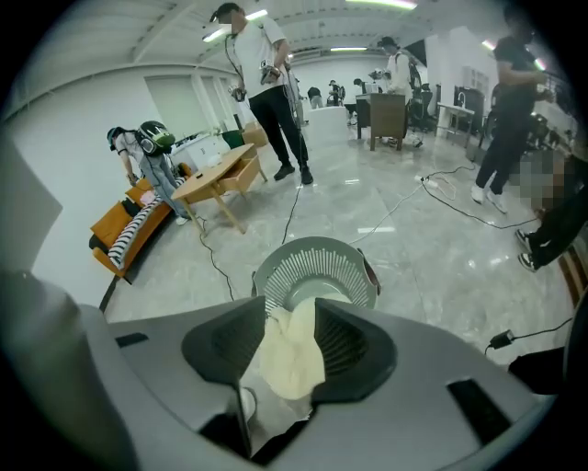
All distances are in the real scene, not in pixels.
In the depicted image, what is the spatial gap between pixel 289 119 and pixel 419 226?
1275 mm

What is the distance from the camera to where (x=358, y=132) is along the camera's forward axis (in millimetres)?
1989

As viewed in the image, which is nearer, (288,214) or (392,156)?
(288,214)

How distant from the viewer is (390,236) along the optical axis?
2.305 feet

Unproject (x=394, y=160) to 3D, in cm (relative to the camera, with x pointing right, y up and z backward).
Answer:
(117.8, 80.4, -128.0)

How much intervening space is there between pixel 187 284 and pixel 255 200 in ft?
3.096

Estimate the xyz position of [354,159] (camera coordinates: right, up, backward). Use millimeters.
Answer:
(748, 852, -1480)

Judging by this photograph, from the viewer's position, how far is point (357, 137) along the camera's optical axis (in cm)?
205.0

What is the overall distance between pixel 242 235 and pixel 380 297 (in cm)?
95.8

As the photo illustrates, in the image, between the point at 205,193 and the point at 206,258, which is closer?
the point at 205,193

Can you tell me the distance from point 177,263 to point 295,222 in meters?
1.075

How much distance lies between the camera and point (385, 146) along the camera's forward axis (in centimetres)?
160.0

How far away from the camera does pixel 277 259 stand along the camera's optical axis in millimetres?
469

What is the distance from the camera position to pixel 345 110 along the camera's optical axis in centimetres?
203.3

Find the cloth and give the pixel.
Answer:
(292, 354)

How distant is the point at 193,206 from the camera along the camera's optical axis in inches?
66.94

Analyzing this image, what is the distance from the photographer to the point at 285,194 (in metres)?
1.269

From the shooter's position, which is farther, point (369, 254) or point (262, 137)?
point (262, 137)
